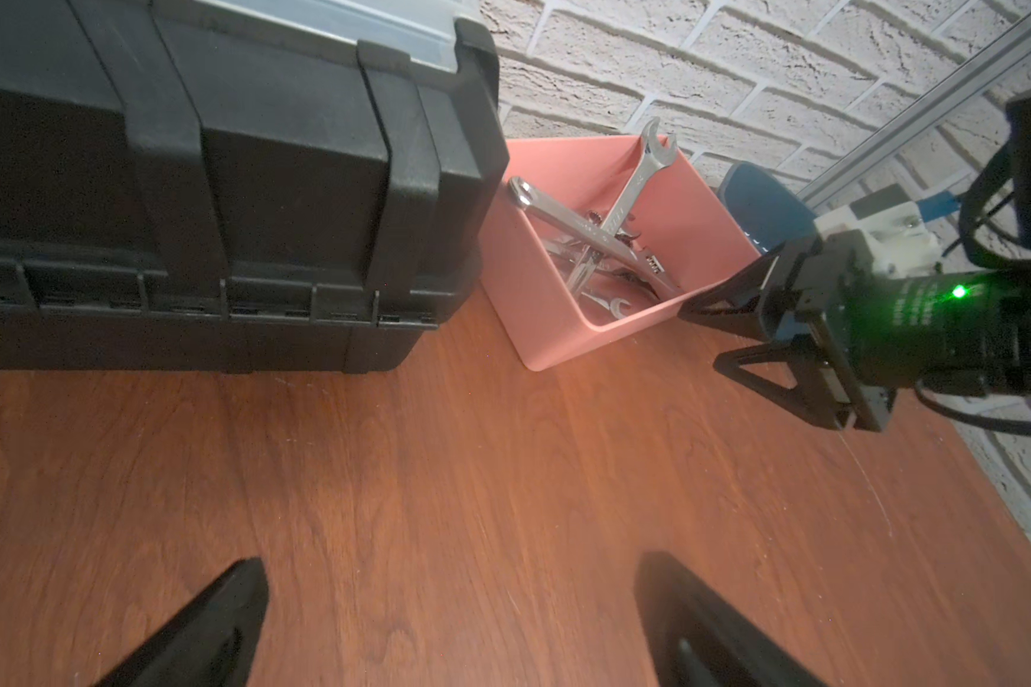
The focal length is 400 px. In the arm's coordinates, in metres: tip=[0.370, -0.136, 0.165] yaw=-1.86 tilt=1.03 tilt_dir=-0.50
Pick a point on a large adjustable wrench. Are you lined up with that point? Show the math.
Large adjustable wrench: pixel (659, 157)
Where the gripper would land if lowered vertically: (367, 574)
Gap right in the image ≈ 0.233 m
Gap up in the image ≈ 0.334 m
Image right, in the arm's axes = (cos(yaw), sin(yaw)) = (cos(-1.86), sin(-1.86)) = (-0.285, -0.958)
Image up, in the arm's axes = (-sin(yaw), cos(yaw)) = (0.958, -0.285)
Move = gap right * image right + gap up * image up = 0.233 * (-0.285, -0.958) + 0.334 * (0.958, -0.285) = (0.254, -0.318) m
Goal = tip + move = (0.370, -0.136) + (0.254, -0.318) = (0.624, -0.454) m
Length of the move = sqrt(0.254^2 + (-0.318)^2) = 0.407 m
Lined up (within 0.02 m)? 0.407 >= 0.02, so no
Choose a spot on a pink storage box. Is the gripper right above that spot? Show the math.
Pink storage box: pixel (702, 248)
Where the gripper would land if lowered vertically: (367, 574)
Gap right in the image ≈ 0.303 m
Gap up in the image ≈ 0.276 m
Image right, in the arm's axes = (cos(yaw), sin(yaw)) = (cos(-1.86), sin(-1.86)) = (-0.285, -0.958)
Image up, in the arm's axes = (-sin(yaw), cos(yaw)) = (0.958, -0.285)
Move = gap right * image right + gap up * image up = 0.303 * (-0.285, -0.958) + 0.276 * (0.958, -0.285) = (0.178, -0.369) m
Goal = tip + move = (0.370, -0.136) + (0.178, -0.369) = (0.548, -0.505) m
Length of the move = sqrt(0.178^2 + (-0.369)^2) = 0.410 m
Lined up (within 0.02 m)? 0.410 >= 0.02, so no
